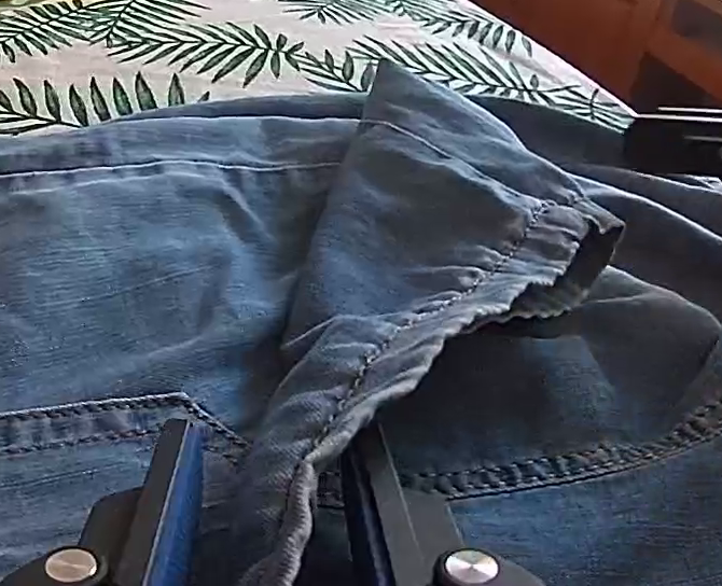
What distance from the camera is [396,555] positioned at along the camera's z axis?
3.24 inches

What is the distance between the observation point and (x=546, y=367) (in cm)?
16.3

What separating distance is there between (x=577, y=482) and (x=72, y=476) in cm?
10.5

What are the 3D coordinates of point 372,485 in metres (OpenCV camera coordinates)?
(0.002, 0.029, 0.097)

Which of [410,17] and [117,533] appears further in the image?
[410,17]

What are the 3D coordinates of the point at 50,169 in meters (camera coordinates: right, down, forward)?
(-0.088, -0.035, 0.172)

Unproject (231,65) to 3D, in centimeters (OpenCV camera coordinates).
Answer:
(-6.1, -11.1, 30.6)

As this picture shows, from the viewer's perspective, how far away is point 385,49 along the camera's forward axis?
1.178ft

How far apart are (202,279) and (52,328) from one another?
4.2 centimetres

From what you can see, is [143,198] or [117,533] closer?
[117,533]

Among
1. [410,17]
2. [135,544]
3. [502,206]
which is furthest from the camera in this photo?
[410,17]

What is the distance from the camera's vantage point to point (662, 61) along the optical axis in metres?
1.152

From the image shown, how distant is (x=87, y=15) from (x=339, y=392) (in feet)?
0.998

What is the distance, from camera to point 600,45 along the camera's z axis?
1.248 meters

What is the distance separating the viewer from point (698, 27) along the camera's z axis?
1078 millimetres

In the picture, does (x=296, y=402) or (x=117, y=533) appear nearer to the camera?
(x=117, y=533)

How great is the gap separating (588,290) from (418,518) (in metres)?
0.113

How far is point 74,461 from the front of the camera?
0.122m

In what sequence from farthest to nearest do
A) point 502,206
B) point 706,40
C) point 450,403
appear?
point 706,40 > point 502,206 > point 450,403

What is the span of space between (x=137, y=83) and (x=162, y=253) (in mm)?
141

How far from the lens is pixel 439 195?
190 millimetres

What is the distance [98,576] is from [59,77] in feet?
0.852

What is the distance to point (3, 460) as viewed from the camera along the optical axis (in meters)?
0.118
